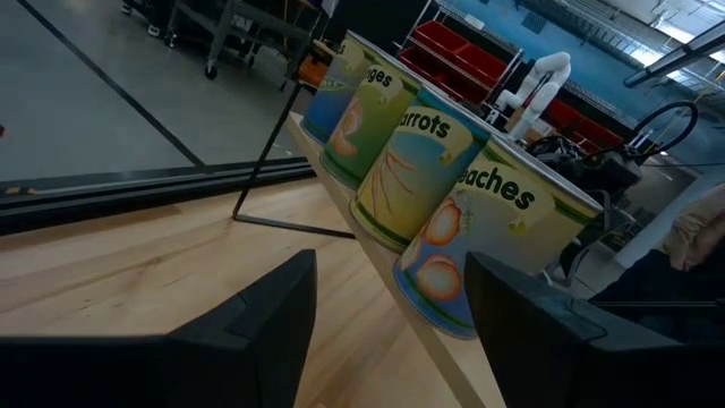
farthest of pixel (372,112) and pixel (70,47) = Pixel (70,47)
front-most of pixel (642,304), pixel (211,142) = Pixel (642,304)
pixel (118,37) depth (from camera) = 298 cm
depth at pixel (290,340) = 8 cm
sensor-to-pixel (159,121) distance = 226 cm
